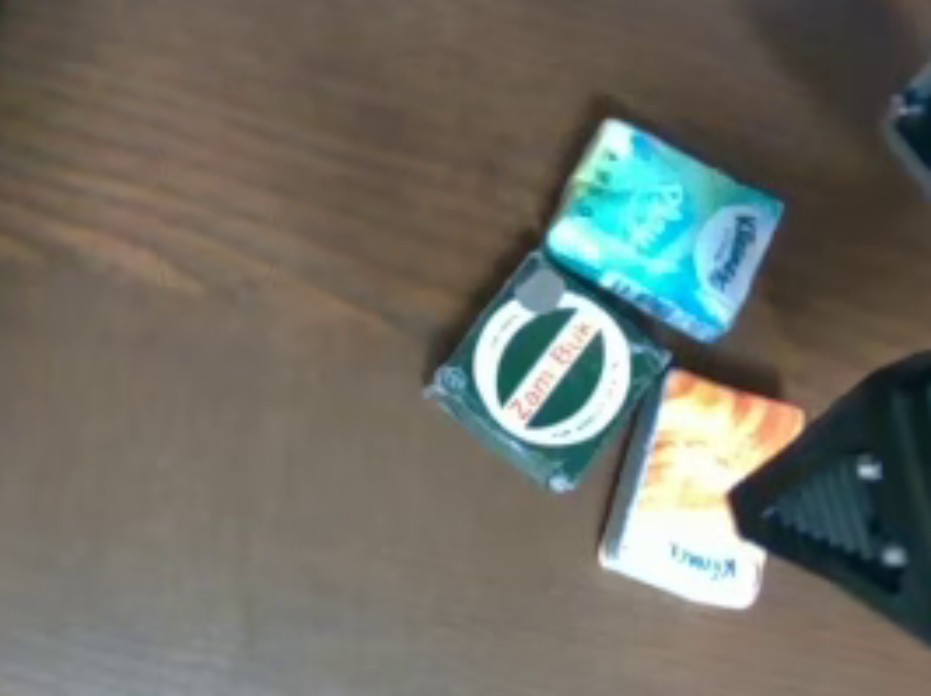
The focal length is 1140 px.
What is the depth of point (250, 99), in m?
0.43
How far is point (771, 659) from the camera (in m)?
0.43
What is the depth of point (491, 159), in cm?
43.3
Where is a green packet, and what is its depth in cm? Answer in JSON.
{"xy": [558, 365], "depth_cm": 40.1}
